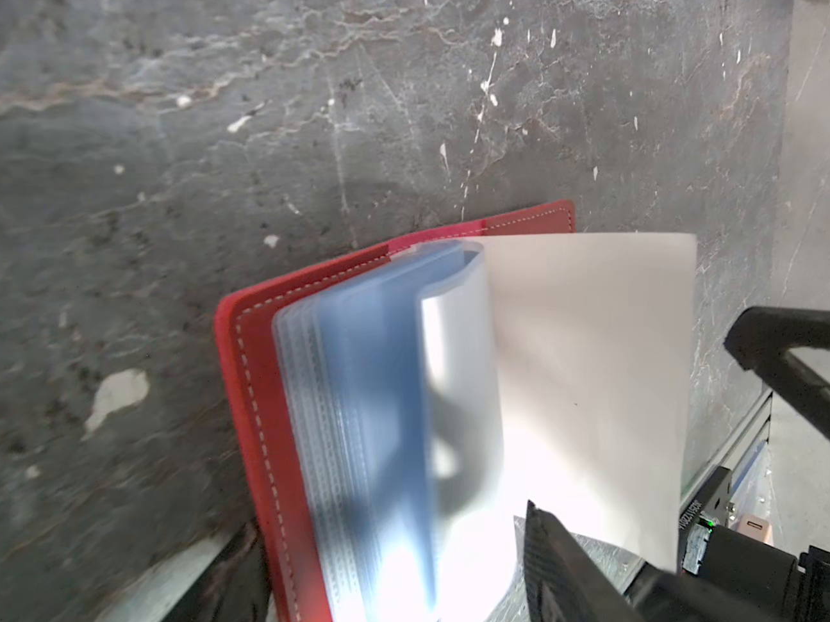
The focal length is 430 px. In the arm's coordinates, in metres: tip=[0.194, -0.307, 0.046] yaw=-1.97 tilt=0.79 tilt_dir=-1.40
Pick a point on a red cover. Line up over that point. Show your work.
Red cover: at (255, 389)
Where the gripper would land: (376, 533)
Error right in the image ≈ -0.026 m
Error up in the image ≈ 0.035 m
Image right, in the arm's axes = (cos(yaw), sin(yaw)) = (cos(-1.97), sin(-1.97)) = (-0.389, -0.921)
Image up, in the arm's axes = (-sin(yaw), cos(yaw)) = (0.921, -0.389)
Move = error right · image right + error up · image up = -0.026 · (-0.389, -0.921) + 0.035 · (0.921, -0.389) = (0.042, 0.010) m
New position = tip + move = (0.194, -0.307) + (0.042, 0.010) = (0.236, -0.297) m
Length of the move = √(0.042² + 0.010²) = 0.043 m
Lined up to begin with (within 0.02 m)? 0.043 ≥ 0.02, so no
